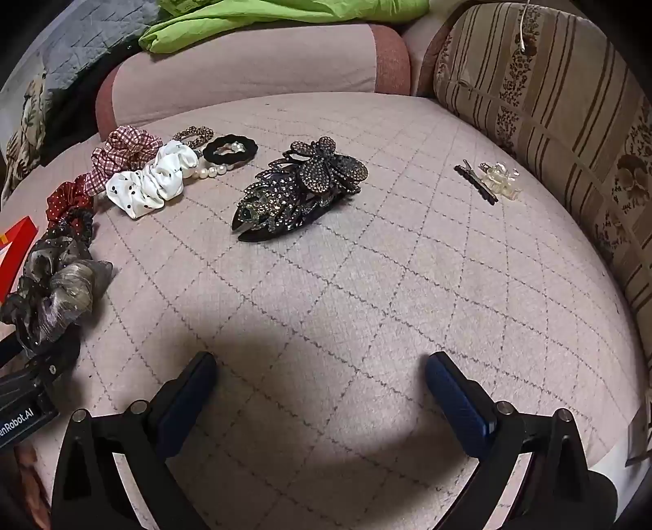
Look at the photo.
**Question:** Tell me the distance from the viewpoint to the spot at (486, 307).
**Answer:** Approximately 12.1 centimetres.

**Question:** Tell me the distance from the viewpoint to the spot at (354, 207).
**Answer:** Approximately 17.4 centimetres.

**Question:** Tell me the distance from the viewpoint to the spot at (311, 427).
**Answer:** Approximately 9.2 centimetres.

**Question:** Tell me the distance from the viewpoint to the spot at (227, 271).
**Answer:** Approximately 14.0 centimetres.

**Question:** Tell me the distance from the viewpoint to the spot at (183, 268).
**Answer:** Approximately 14.1 centimetres.

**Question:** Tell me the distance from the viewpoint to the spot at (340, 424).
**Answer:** Approximately 9.3 centimetres.

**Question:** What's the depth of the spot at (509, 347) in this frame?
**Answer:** Approximately 10.5 centimetres.

